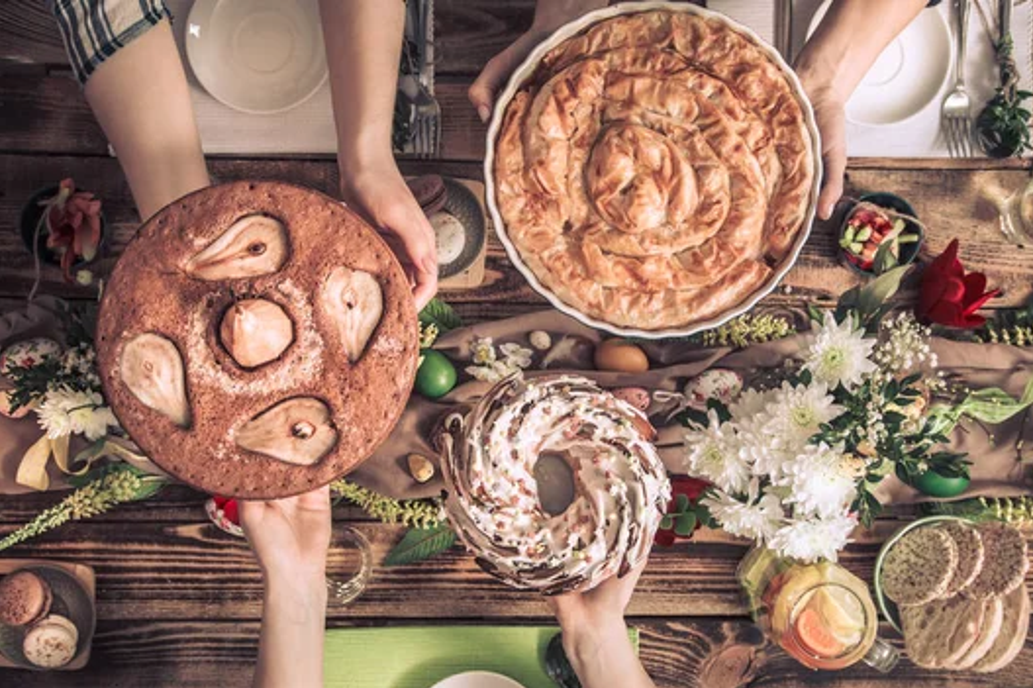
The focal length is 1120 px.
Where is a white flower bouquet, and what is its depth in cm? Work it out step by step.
Pixel: (824, 438)
Edge pixels: (712, 522), (934, 355)
Apparent size = sqrt((934 - 712)^2 + (522 - 355)^2) = 278 px
Physical size ≈ 23.6 cm
Depth = focal length * physical size / apparent size = 1120 * 23.6 / 278 = 95.1 cm
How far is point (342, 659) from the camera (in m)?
1.13
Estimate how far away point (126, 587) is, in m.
1.14
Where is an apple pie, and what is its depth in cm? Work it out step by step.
Pixel: (653, 167)
Edge pixels: (532, 269), (783, 69)
Apparent size = sqrt((783 - 532)^2 + (269 - 69)^2) = 321 px
Physical size ≈ 26.8 cm
Depth = focal length * physical size / apparent size = 1120 * 26.8 / 321 = 93.5 cm
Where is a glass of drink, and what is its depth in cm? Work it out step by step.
Pixel: (816, 612)
Edge pixels: (741, 563), (894, 665)
Apparent size = sqrt((894 - 741)^2 + (665 - 563)^2) = 184 px
Physical size ≈ 17.0 cm
Depth = focal length * physical size / apparent size = 1120 * 17.0 / 184 = 103.5 cm
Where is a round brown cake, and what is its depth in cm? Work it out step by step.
Pixel: (257, 342)
Edge pixels: (100, 306), (414, 373)
Apparent size = sqrt((414 - 100)^2 + (373 - 306)^2) = 321 px
Physical size ≈ 22.9 cm
Depth = focal length * physical size / apparent size = 1120 * 22.9 / 321 = 79.9 cm
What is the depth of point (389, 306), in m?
0.80
